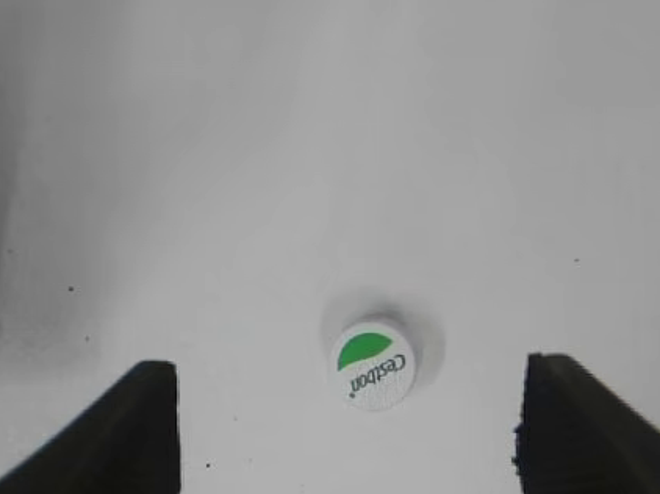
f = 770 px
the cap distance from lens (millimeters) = 276
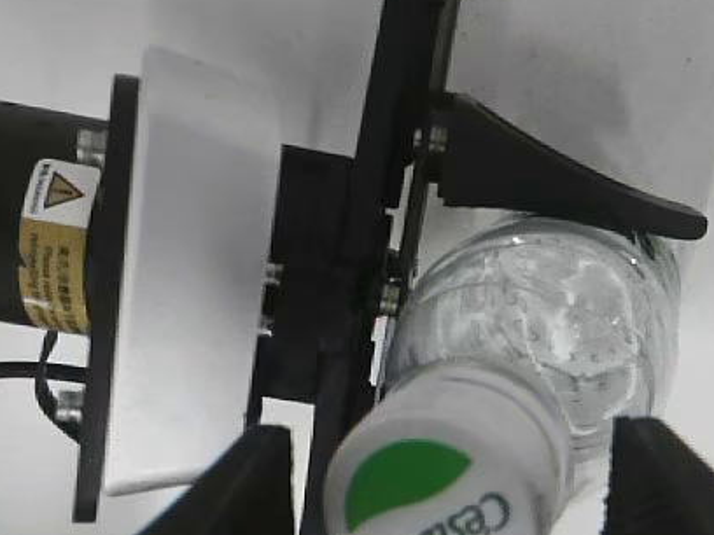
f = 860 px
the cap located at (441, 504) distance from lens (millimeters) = 124
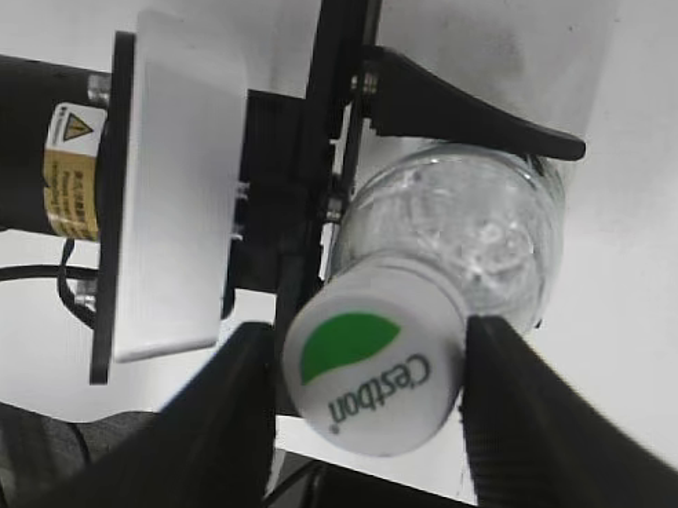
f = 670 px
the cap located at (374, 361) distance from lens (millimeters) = 123
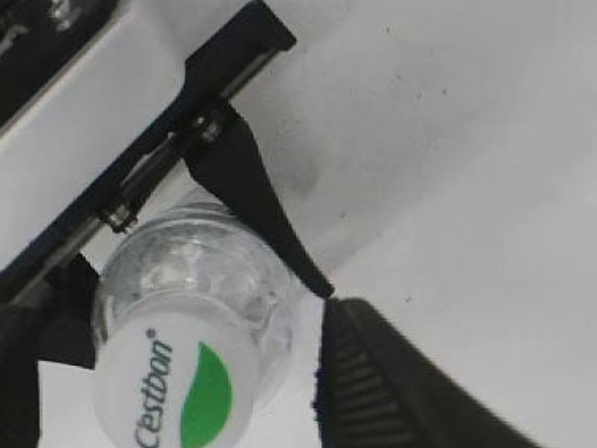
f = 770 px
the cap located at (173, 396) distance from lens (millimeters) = 162
